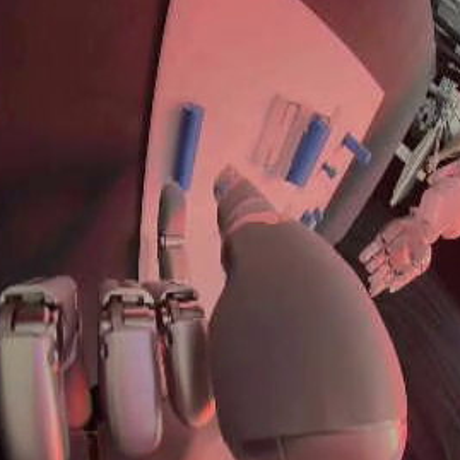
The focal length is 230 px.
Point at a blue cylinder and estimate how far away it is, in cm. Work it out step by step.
Pixel: (313, 142)
Opposite edges: (294, 181), (324, 118)
Apparent span = sqrt((324 - 294)^2 + (181 - 118)^2) = 70 px
Physical span ≈ 6.1 cm
Depth = focal length * physical span / apparent span = 230 * 6.1 / 70 = 20.0 cm
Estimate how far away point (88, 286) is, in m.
0.176
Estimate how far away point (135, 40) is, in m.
0.096
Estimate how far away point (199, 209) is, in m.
0.208
